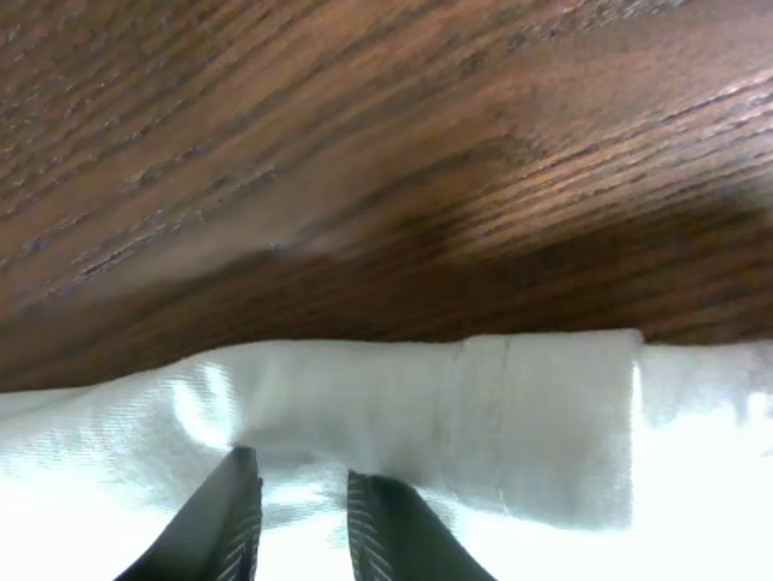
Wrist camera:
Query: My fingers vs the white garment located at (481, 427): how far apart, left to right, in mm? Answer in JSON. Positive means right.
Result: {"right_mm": 24}
